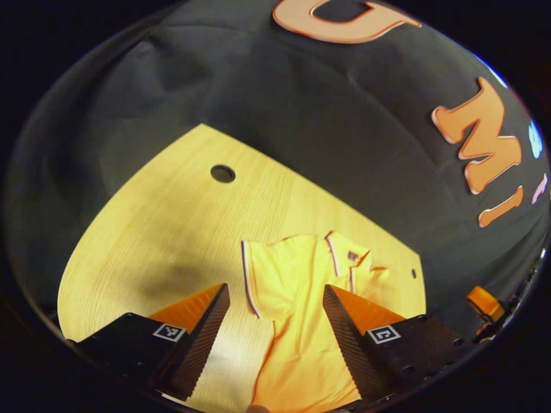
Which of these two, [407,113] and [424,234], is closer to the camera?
[407,113]

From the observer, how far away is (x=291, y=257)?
1.088 feet

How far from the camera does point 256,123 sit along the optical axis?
1.402ft

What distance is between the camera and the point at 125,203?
0.225 m

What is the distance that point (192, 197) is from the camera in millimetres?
301

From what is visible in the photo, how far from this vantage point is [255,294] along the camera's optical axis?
250 millimetres

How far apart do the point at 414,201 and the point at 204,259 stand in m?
0.554

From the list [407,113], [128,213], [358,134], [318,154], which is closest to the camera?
[128,213]

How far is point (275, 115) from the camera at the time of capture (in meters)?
0.395

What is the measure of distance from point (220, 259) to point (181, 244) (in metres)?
0.066

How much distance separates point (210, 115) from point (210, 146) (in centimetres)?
12.6

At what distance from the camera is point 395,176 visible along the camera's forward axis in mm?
403

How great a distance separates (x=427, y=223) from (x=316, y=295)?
1.575 feet

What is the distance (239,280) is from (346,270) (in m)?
0.253

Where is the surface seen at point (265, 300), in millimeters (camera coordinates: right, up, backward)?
(-16, -164, -248)

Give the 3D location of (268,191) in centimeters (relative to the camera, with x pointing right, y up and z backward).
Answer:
(-1.5, 3.9, -40.9)

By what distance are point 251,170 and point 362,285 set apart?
16.36 inches

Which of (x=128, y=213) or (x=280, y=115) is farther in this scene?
(x=280, y=115)

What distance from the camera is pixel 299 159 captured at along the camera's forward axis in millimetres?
482

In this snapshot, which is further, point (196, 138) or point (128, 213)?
point (196, 138)

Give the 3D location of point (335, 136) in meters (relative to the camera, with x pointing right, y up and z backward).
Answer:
(0.141, 0.189, -0.392)

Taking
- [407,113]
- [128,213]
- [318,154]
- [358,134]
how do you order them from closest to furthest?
[128,213]
[407,113]
[358,134]
[318,154]

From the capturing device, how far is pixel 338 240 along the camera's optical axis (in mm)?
418
